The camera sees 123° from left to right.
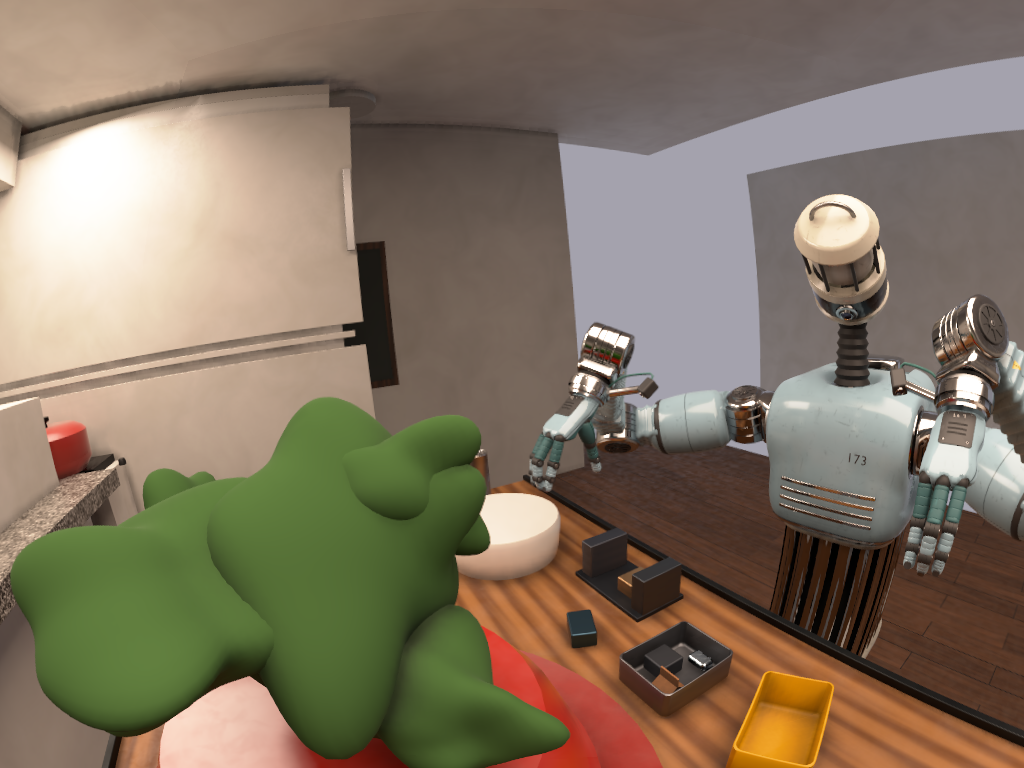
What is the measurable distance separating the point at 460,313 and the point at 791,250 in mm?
3886

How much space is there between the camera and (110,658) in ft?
0.37

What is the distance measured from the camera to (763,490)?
10.112 feet

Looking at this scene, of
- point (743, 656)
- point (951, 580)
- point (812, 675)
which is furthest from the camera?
point (951, 580)

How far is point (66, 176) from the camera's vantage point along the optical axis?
59.95 inches

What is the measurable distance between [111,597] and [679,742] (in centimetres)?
55.5

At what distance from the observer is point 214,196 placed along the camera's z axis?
193.2 centimetres

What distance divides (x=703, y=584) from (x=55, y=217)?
9.866ft

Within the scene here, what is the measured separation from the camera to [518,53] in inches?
85.58

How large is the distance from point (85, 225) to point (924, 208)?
6.24m

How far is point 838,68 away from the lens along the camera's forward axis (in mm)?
2006

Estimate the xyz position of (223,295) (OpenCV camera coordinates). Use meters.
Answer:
(-1.414, -0.434, 2.026)

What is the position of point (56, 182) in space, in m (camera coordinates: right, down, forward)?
(-2.338, -1.034, 1.499)

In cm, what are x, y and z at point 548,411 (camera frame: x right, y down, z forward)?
(29.2, 22.0, 382.0)

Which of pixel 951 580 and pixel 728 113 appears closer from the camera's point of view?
pixel 951 580

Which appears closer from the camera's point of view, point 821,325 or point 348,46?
point 348,46

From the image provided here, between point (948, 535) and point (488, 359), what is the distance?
334.2 centimetres

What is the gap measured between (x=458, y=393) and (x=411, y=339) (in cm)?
52.8

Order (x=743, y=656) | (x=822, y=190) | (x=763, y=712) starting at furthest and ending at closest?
(x=822, y=190) > (x=743, y=656) > (x=763, y=712)

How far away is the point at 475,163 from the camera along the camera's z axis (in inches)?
130.15

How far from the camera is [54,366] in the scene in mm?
1633

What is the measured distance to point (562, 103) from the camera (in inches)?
115.41

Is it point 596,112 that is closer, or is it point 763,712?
point 763,712
